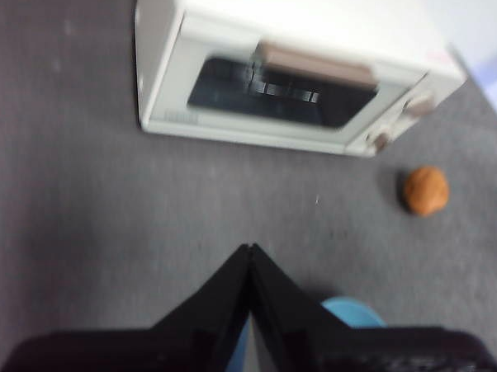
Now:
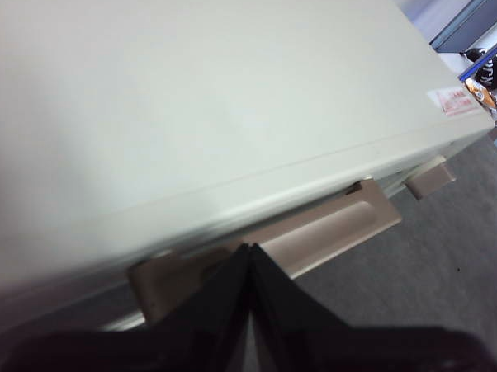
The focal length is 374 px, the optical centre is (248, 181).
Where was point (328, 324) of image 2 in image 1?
on the gripper
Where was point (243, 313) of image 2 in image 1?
on the gripper
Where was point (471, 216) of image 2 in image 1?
[482, 205]
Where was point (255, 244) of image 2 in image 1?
on the gripper
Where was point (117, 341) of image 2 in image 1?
on the gripper
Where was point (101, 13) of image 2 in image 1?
out of view
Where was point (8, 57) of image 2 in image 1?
out of view
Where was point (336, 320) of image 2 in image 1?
on the gripper
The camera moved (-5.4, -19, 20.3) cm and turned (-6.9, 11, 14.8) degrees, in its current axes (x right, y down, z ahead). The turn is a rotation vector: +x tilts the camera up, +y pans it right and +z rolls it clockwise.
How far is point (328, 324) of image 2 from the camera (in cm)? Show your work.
Match in image 1: it moves with the camera, so can't triangulate
Depth by eye ≈ 7.9 cm
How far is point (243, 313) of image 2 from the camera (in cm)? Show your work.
Match in image 1: it moves with the camera, so can't triangulate
Depth by eye ≈ 10.7 cm
